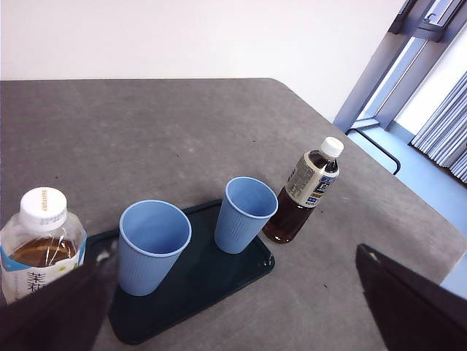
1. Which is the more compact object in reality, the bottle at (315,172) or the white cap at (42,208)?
white cap
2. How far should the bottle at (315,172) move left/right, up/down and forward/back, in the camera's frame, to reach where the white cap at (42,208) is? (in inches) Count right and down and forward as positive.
-10.0, 1.1, -9.6
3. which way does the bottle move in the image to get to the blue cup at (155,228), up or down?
down
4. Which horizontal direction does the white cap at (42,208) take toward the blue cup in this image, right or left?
right
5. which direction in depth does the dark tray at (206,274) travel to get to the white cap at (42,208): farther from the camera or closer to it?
closer
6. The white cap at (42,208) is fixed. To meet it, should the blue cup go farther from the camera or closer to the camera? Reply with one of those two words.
closer
